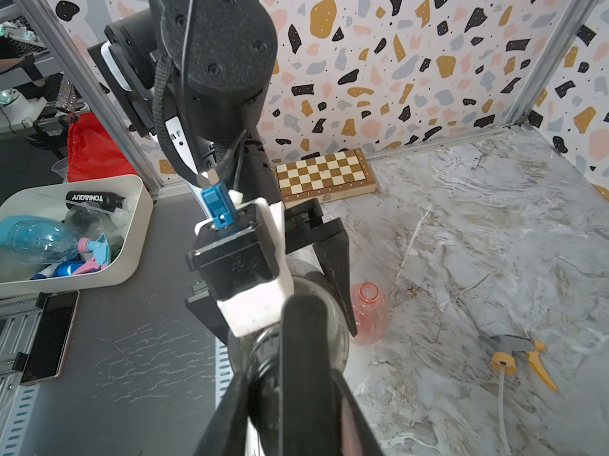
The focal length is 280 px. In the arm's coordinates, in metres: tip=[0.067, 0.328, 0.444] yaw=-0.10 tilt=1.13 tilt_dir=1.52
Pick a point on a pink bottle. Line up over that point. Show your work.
Pink bottle: at (367, 313)
Where the gripper would land: (289, 386)
Gap right in the picture ≈ 0.084 m
Gap up in the picture ≈ 0.149 m
Picture right, in the arm's axes = (cos(yaw), sin(yaw)) = (cos(-0.10), sin(-0.10)) = (0.995, -0.100)
Picture up, in the arm's axes = (-sin(yaw), cos(yaw)) = (0.100, 0.995)
Move = gap right × picture right + gap up × picture up = 0.084 × (0.995, -0.100) + 0.149 × (0.100, 0.995) = (0.098, 0.140) m
New position = tip + move = (0.067, 0.328) + (0.098, 0.140) = (0.165, 0.468) m
Distance to move = √(0.098² + 0.140²) = 0.171 m
Lined up already (within 0.02 m)? 0.171 ≥ 0.02, so no
